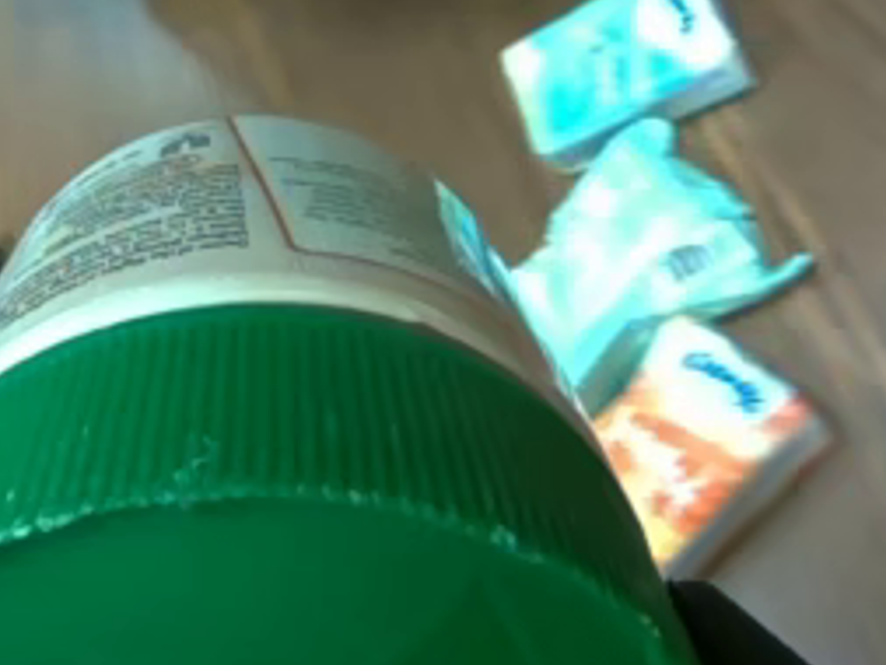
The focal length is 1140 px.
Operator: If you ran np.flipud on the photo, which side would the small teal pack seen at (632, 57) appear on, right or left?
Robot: Right.
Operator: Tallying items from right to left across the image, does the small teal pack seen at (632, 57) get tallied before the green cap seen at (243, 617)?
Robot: Yes.
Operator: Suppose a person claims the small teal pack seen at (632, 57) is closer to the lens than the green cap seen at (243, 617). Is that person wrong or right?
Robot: Wrong.
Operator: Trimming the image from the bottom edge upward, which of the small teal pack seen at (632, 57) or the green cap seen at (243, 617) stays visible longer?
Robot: The small teal pack.
